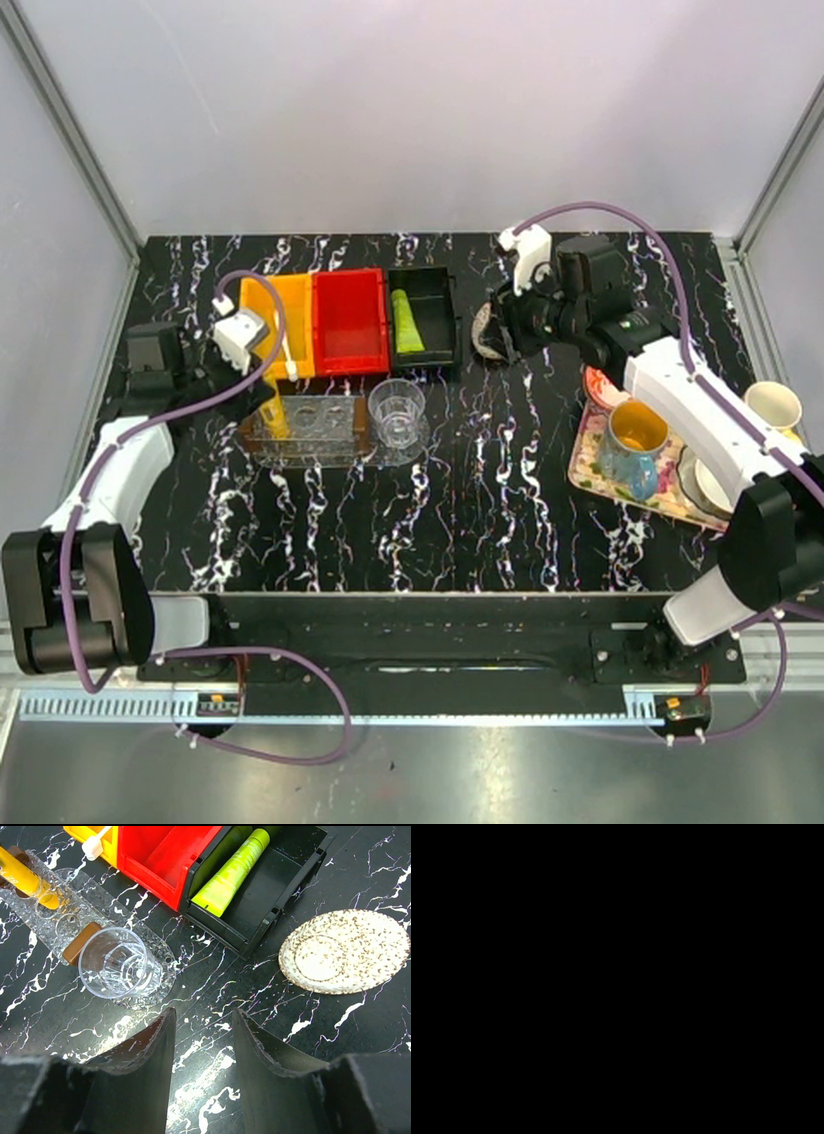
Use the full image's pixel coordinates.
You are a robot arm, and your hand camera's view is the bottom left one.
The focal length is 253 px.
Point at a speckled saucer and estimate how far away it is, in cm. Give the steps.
Location: (343, 951)
Edges: (338, 911), (350, 992)
Apparent size = √((350 − 338)² + (992 − 911)²) = 82 px
True size ≈ 11.5 cm
Distance from the camera = focal length × true size ÷ apparent size = 253 × 11.5 ÷ 82 = 35.5 cm
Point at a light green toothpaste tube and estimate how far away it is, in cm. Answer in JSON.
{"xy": [234, 871], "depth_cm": 33.8}
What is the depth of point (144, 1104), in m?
0.073
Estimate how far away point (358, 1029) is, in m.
0.330
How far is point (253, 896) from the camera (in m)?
0.372
